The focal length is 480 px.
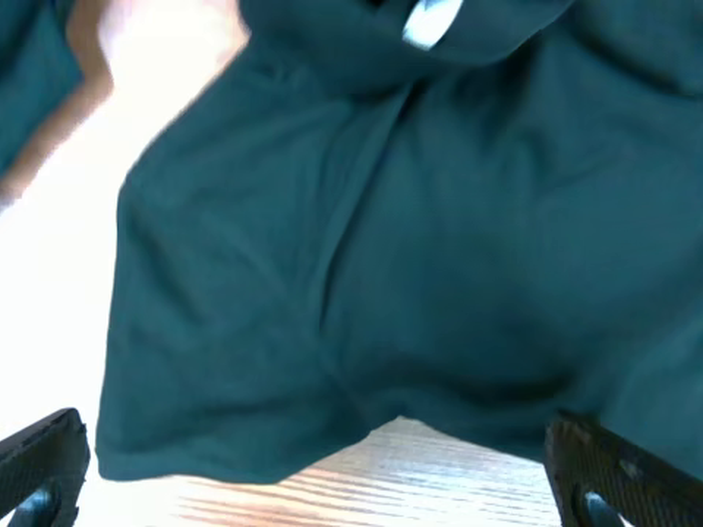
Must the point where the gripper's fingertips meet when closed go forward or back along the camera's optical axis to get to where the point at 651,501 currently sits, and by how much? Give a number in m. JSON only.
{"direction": "back", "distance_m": 0.026}

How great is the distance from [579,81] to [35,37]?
0.996ft

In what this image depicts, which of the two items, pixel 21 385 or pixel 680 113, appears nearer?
pixel 21 385

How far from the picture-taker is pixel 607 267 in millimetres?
326

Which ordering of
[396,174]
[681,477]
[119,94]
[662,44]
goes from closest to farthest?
[681,477] → [119,94] → [396,174] → [662,44]

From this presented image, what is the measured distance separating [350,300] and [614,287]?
182 mm

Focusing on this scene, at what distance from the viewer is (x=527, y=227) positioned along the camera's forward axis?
12.16 inches

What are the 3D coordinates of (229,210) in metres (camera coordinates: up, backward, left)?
(0.030, -0.263, 0.069)

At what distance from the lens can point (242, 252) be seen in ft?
0.88

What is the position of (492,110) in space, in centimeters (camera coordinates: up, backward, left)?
(9.3, -29.5, -8.6)

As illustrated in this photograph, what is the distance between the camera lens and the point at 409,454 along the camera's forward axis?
0.30 metres

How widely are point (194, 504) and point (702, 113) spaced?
0.41 metres

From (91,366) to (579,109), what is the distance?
332 mm

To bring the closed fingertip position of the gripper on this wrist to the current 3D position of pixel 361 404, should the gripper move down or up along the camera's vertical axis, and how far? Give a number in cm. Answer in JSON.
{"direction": "down", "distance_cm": 5.3}

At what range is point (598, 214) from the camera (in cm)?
32.1

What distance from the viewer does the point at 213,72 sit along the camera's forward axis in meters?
0.26

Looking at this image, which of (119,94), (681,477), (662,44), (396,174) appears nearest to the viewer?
(681,477)

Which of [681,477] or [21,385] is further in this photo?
[21,385]

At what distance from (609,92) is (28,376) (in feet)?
1.27

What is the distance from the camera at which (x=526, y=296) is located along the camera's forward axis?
0.31 metres

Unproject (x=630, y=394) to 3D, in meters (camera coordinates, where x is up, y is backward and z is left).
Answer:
(-0.091, -0.340, -0.192)

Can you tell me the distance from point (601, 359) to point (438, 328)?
0.12 metres

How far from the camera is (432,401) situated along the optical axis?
0.30 m

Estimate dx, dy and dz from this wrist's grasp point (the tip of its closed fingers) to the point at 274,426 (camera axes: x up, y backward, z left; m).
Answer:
(-0.063, -0.184, 0.039)

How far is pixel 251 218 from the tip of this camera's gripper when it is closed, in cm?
18.8

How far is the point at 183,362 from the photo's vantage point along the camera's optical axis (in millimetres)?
264

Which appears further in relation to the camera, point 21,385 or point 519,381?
point 519,381
